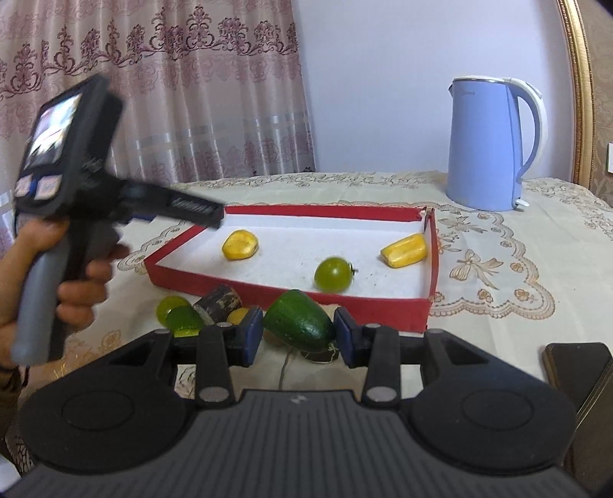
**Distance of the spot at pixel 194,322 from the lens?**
about 0.22 m

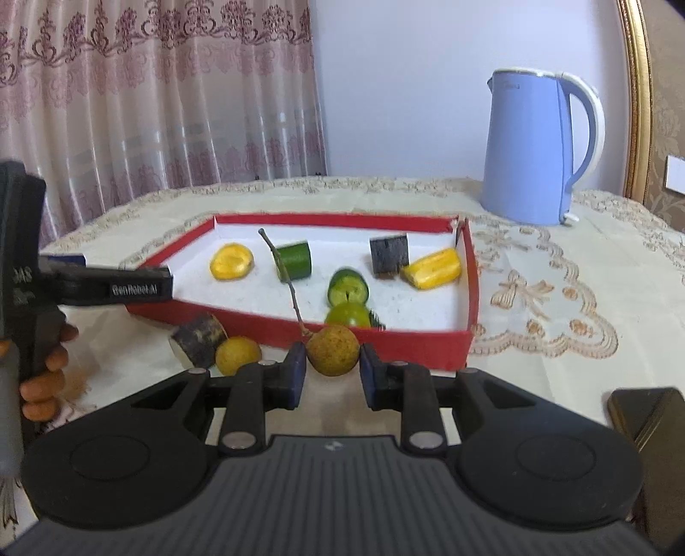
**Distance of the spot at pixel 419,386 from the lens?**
about 0.08 m

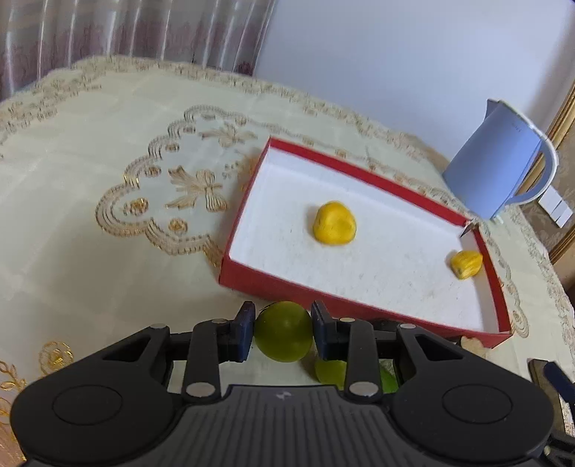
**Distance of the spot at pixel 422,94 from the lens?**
about 0.97 m

